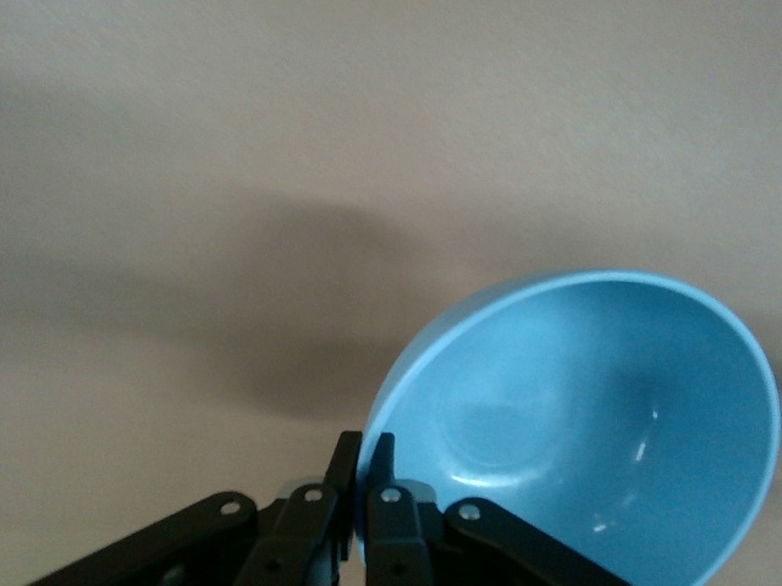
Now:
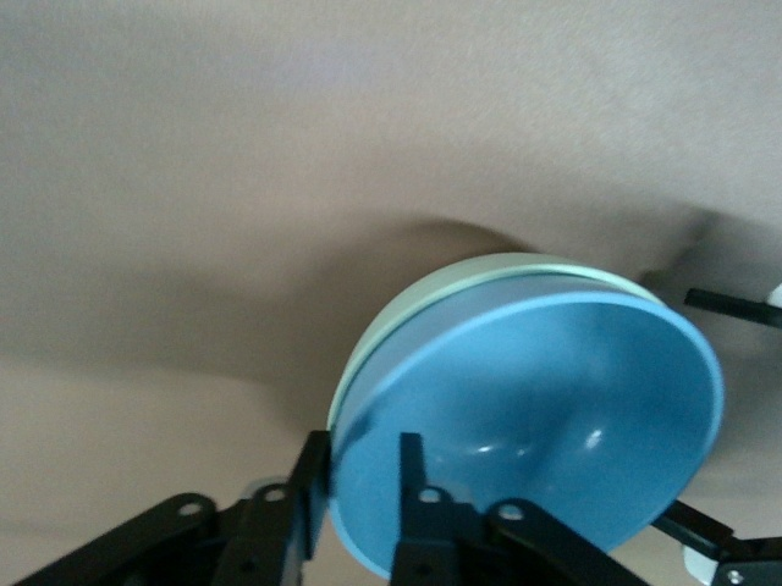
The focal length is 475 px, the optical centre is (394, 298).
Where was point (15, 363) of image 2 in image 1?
[302, 432]
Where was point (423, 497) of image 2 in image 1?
on the gripper
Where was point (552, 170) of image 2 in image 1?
hidden
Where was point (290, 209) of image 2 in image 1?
hidden
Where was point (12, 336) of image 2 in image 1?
[305, 415]
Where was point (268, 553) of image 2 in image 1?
on the gripper
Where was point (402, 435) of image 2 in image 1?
on the gripper
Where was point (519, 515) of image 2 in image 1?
on the gripper
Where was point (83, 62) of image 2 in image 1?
[387, 256]
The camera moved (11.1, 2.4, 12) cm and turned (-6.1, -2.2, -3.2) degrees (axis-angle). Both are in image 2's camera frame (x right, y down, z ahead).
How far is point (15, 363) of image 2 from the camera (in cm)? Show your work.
In image 1: (302, 432)
Lens distortion: small
Corrected for the turn = (302, 432) rotated by (6.1, 2.2, 3.2) degrees = (317, 373)
Disparity in x = 317 - 15 = 302 px
Pixels from centre = 317 - 394 = -77 px
Depth = (focal length × move right - pixels from centre × move ahead) / disparity = (475 × 11.1 - (-77) × 12) / 302 = (5272.5 - (-924)) / 302 = 6196.5 / 302 = 20.5 cm
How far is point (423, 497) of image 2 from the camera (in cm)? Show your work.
In image 1: it moves with the camera, so can't triangulate
Depth ≈ 11.8 cm
